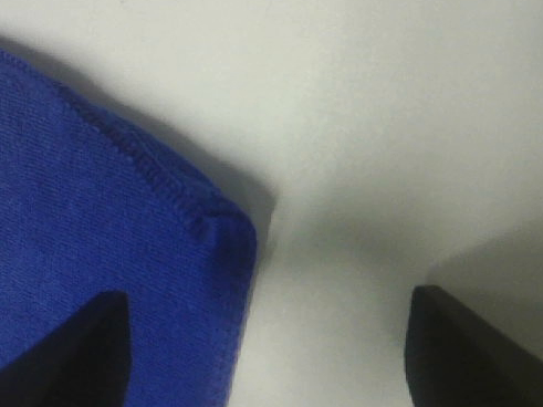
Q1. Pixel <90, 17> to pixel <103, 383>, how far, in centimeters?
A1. My estimate is 10.0 cm.

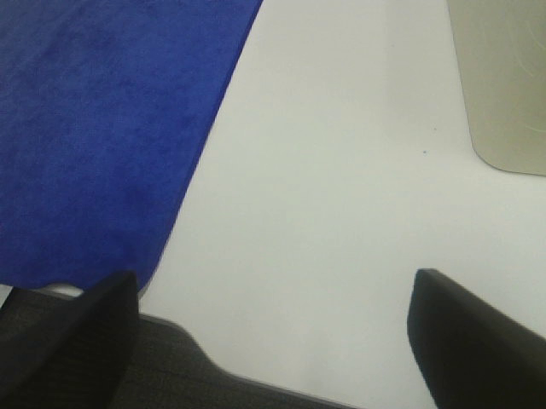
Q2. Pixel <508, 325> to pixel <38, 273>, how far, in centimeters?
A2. My estimate is 35.0 cm.

